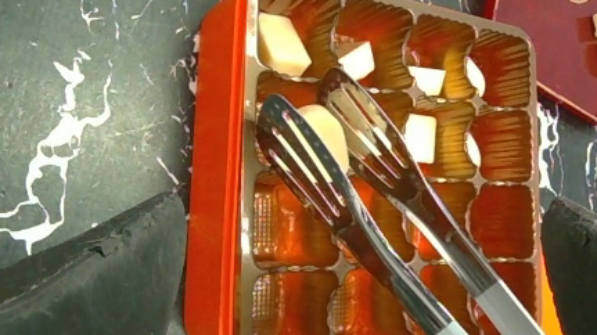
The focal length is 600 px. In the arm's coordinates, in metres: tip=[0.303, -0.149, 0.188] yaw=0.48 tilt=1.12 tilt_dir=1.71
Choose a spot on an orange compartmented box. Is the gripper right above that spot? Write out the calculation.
Orange compartmented box: at (290, 313)
Where the gripper would land: (166, 214)
Gap right in the picture ≈ 0.056 m
Gap up in the picture ≈ -0.048 m
Picture right, in the arm's axes = (cos(yaw), sin(yaw)) = (cos(0.48), sin(0.48)) = (0.887, 0.462)
Picture up, in the arm's axes = (-sin(yaw), cos(yaw)) = (-0.462, 0.887)
Move = gap right * picture right + gap up * picture up = 0.056 * (0.887, 0.462) + (-0.048) * (-0.462, 0.887) = (0.072, -0.017) m
Target = tip + move = (0.303, -0.149) + (0.072, -0.017) = (0.375, -0.166) m
Length of the move = sqrt(0.072^2 + (-0.017)^2) = 0.074 m
Lined up (within 0.02 m)? 0.074 >= 0.02, so no
